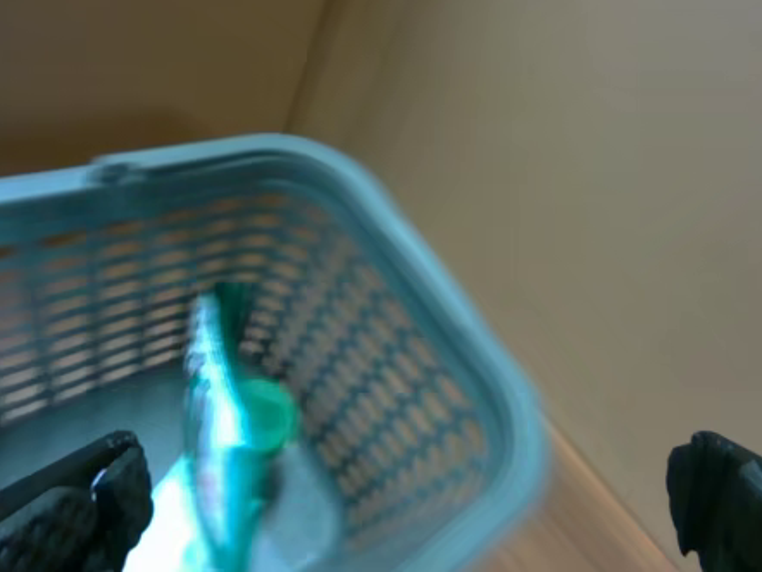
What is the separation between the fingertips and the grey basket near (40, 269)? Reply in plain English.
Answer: I estimate 33.9 cm.
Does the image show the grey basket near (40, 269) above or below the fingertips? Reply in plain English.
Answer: The grey basket near (40, 269) appears above the fingertips in the image.
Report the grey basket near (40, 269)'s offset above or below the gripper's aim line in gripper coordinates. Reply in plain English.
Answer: Go 8.1 cm down.
